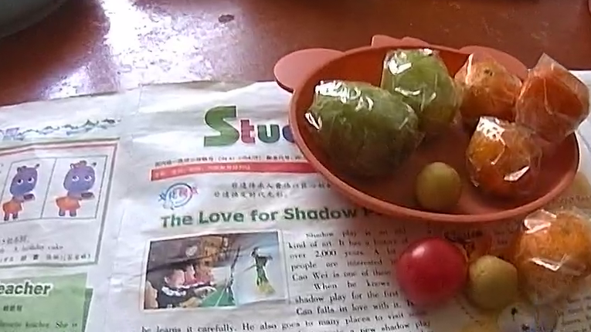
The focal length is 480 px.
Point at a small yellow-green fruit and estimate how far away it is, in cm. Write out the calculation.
Location: (439, 184)
Opposite edges: (438, 161), (441, 213)
Size in the image = sqrt((441 - 438)**2 + (213 - 161)**2) = 52 px
True size ~ 2.4 cm
Depth = focal length * true size / size in the image = 480 * 2.4 / 52 = 22.2 cm
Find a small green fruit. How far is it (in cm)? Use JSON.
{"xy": [491, 282], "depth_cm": 18.4}
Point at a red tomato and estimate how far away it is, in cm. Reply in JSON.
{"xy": [432, 270], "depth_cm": 18.2}
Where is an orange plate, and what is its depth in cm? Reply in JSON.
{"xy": [555, 177], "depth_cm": 22.3}
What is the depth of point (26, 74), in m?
0.277
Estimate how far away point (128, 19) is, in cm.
32.5
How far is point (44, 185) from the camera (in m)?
0.213
